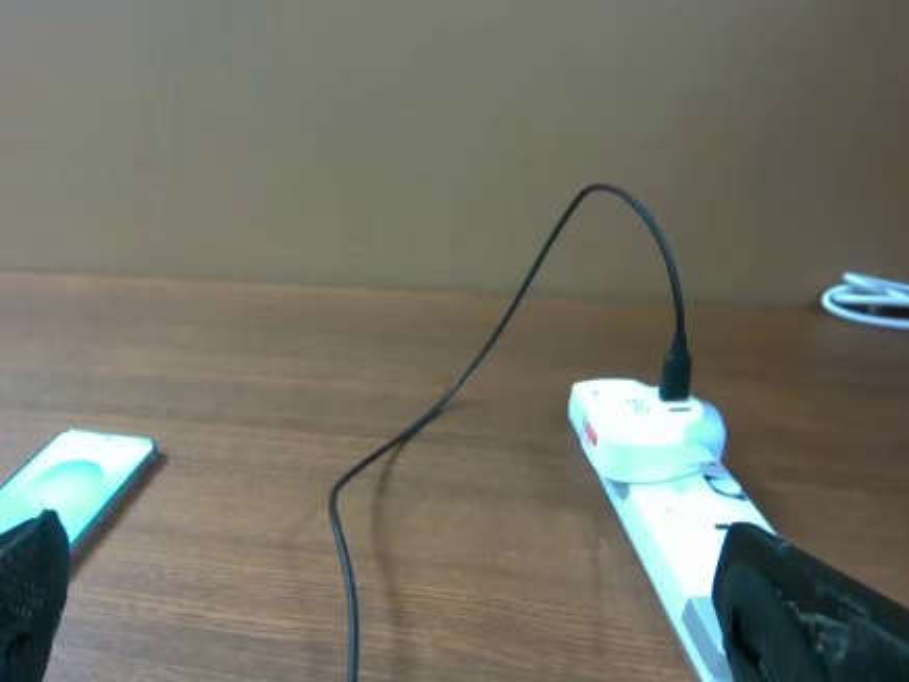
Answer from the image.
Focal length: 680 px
How far should you strafe to line up with the phone? Use a full sentence.
The lateral move that lines the hand up with the phone is 18.1 centimetres to the left.
From the tips of the fingers, how far forward along the approach axis is the phone? Use a full sentence.
Ignoring sideways offset, the phone is ahead of the fingertips along the tool axis by 23.4 centimetres.
Would moving the gripper 30 centimetres in its pointing direction leave it still before the white adapter at column 652, row 439? Reply YES or NO.
NO
Left or right: which way must the jaws travel to line up with the white adapter at column 652, row 439? Use a full sentence.
Horizontally, the white adapter at column 652, row 439 is offset from the gripper to the right.
